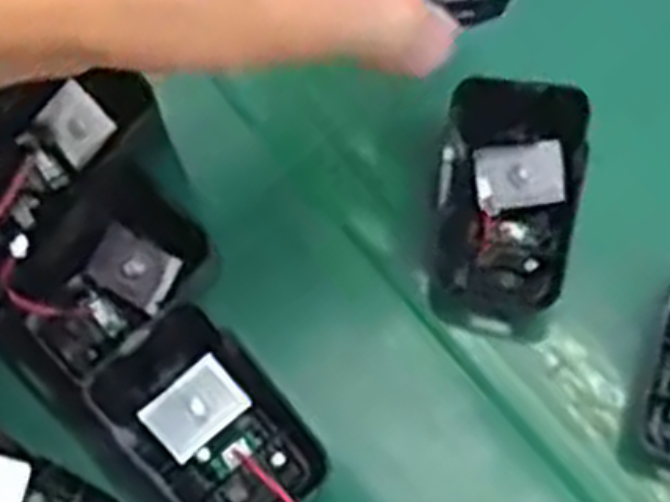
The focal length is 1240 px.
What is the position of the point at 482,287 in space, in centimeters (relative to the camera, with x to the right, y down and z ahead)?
(4.7, 1.2, 39.9)

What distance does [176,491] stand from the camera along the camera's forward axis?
1.175ft

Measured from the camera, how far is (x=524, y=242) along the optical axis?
39.6 centimetres

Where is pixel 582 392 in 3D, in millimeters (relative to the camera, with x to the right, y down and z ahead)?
(79, 45, 396)

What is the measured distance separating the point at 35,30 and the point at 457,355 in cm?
17.1

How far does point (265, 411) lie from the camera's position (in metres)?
0.369

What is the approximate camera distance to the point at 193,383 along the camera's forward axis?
1.210 feet

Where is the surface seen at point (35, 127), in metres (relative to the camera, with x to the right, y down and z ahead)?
(-0.098, -0.040, 0.409)

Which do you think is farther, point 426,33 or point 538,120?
point 538,120

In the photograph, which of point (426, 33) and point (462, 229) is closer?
point (426, 33)

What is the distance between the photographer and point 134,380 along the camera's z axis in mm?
361

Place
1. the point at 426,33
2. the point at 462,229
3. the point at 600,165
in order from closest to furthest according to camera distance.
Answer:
the point at 426,33 < the point at 462,229 < the point at 600,165

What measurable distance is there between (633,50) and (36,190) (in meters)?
0.283

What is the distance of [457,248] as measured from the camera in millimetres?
401

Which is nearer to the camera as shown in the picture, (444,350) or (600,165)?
(444,350)

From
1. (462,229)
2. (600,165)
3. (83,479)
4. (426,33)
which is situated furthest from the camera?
(600,165)

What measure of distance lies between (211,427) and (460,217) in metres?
0.105

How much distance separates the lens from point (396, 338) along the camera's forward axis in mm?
389

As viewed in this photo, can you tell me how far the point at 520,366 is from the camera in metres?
0.404

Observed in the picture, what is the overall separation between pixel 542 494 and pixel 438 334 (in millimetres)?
58

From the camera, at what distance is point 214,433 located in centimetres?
37.0

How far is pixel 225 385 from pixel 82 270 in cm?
6.0

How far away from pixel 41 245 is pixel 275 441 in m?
0.095
